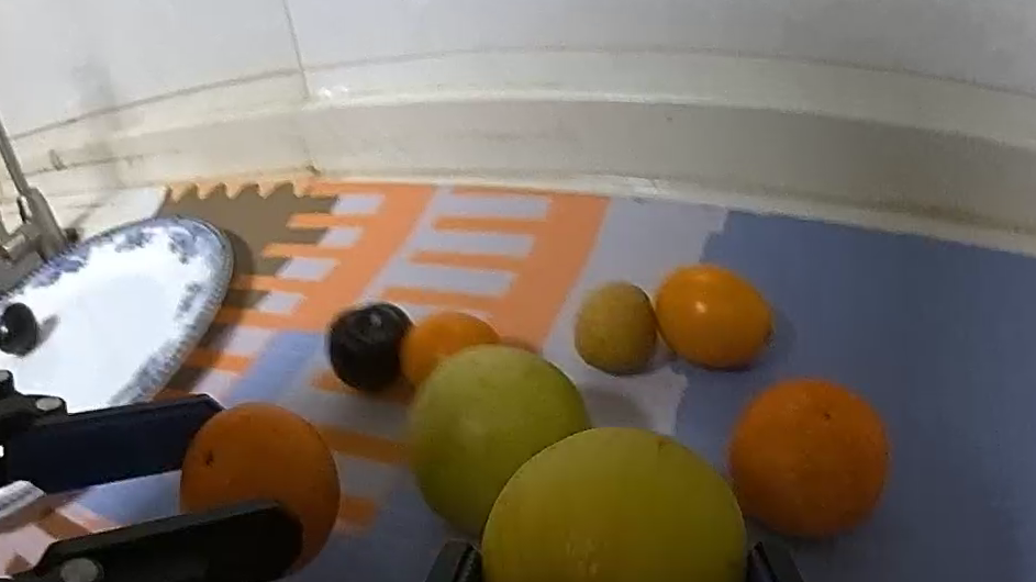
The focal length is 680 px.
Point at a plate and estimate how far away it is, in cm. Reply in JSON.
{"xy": [122, 305], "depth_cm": 27.5}
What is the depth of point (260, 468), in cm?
13.2
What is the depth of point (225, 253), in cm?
28.0
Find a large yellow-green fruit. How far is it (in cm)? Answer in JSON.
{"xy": [616, 543], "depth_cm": 10.1}
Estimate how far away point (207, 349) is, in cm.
24.6
